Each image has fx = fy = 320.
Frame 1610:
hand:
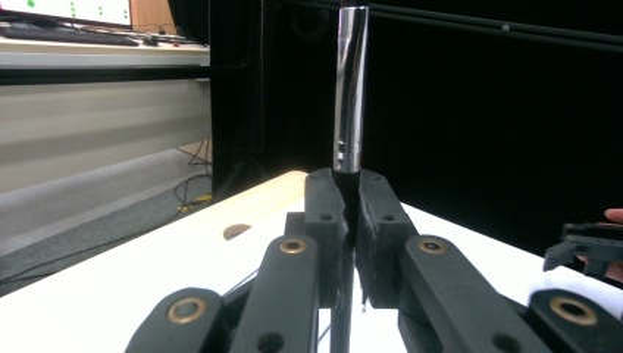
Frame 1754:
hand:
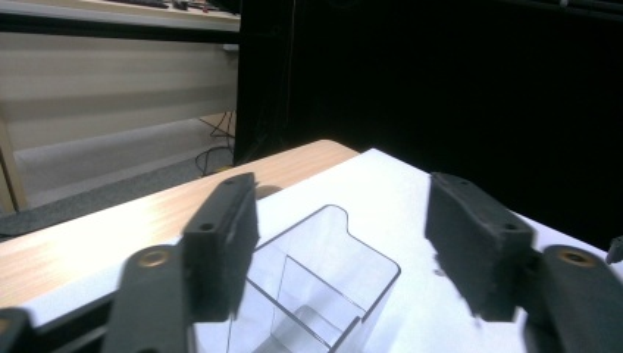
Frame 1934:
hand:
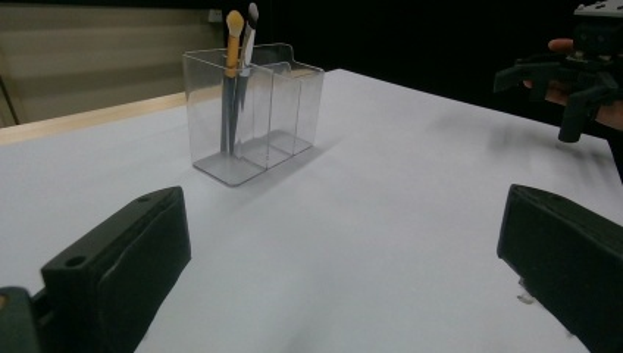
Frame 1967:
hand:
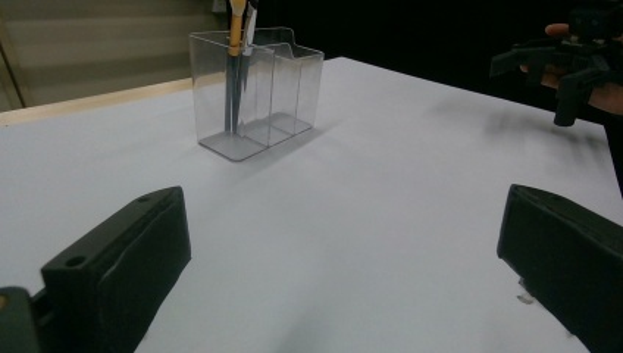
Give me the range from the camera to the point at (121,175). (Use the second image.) Depth: 1518 millimeters.
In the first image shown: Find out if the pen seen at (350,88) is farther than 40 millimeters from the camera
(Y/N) Y
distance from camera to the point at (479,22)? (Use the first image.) Looks like 972 millimeters.
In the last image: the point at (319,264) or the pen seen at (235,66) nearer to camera The point at (319,264) sits closer.
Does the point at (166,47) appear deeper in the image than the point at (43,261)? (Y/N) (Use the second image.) Y
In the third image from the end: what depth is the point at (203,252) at That's 67 millimeters.
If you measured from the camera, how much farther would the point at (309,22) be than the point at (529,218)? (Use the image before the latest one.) It's 1423 millimeters farther away.
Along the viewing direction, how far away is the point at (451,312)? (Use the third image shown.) That's 194 millimeters.
